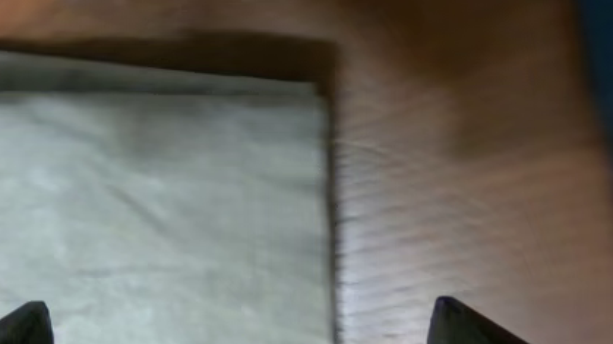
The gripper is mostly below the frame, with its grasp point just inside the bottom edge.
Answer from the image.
The khaki cloth seen at (66, 210): left or right of the hand? -> Left.
